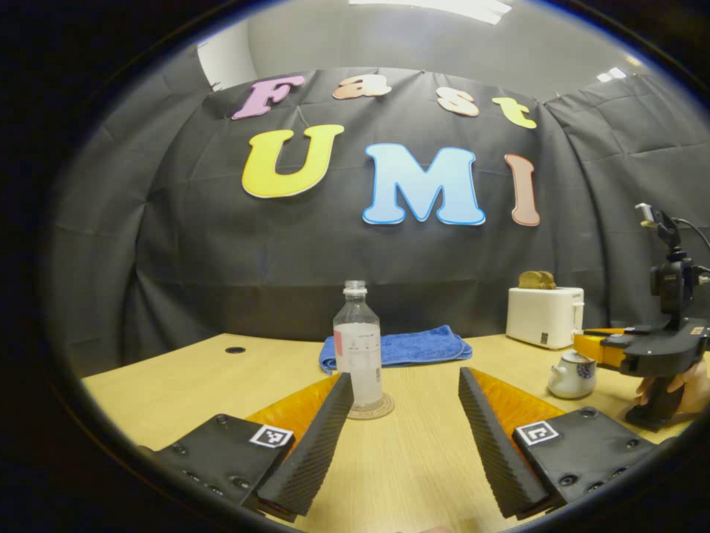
the spot at pixel (276, 340) distance from viewpoint:
66.5 centimeters
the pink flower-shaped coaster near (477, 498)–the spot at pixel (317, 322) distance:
Pink flower-shaped coaster not visible
estimated depth of the spot at pixel (404, 373):
42.8 centimeters
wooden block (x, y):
No wooden block in this image
